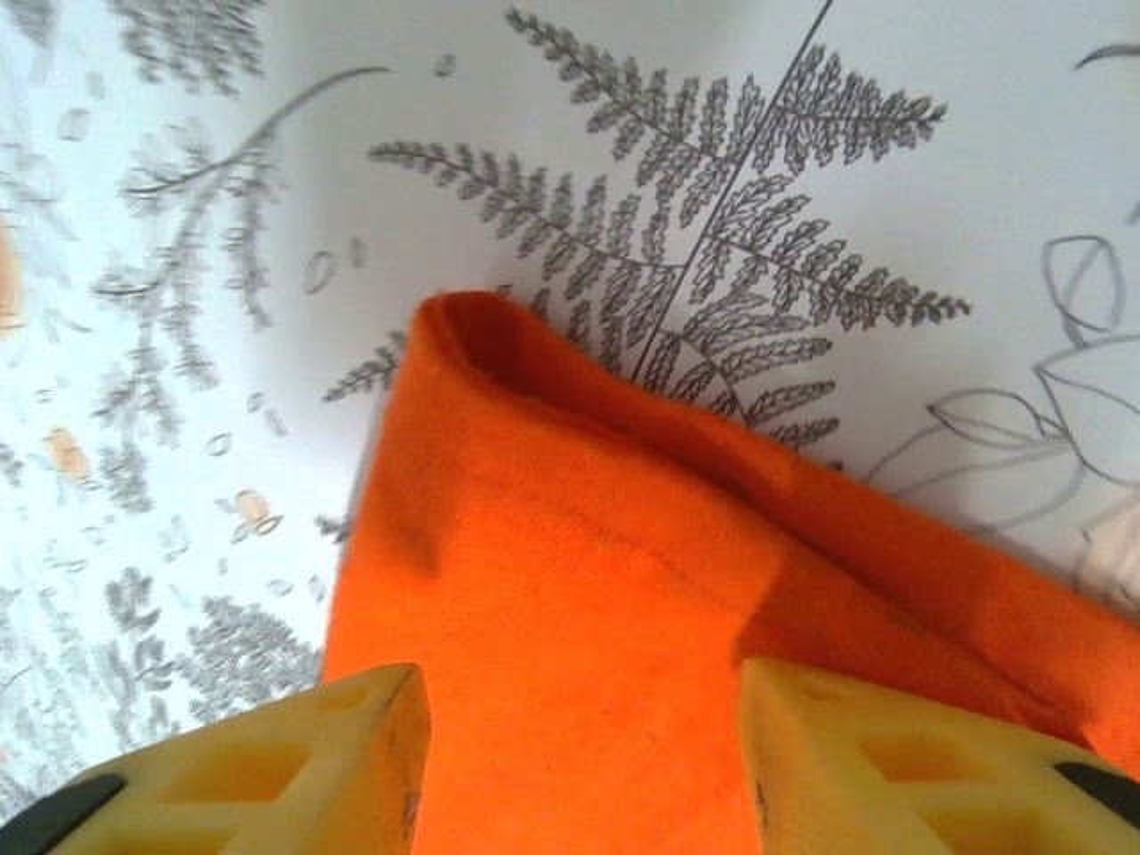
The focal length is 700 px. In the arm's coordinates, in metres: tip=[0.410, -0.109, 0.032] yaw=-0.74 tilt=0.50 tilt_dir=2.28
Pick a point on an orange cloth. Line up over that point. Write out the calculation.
Orange cloth: pixel (576, 544)
Where the gripper would land: (616, 647)
Error right in the picture ≈ -0.003 m
Error up in the picture ≈ 0.019 m
Picture right, in the arm's axes = (cos(yaw), sin(yaw)) = (cos(-0.74), sin(-0.74)) = (0.738, -0.674)
Picture up, in the arm's axes = (-sin(yaw), cos(yaw)) = (0.674, 0.738)
Move = error right * picture right + error up * picture up = -0.003 * (0.738, -0.674) + 0.019 * (0.674, 0.738) = (0.011, 0.016) m
Goal = tip + move = (0.410, -0.109) + (0.011, 0.016) = (0.421, -0.093) m
Length of the move = sqrt(0.011^2 + 0.016^2) = 0.019 m
Lined up before moving (within 0.02 m)? 0.019 < 0.02, so yes
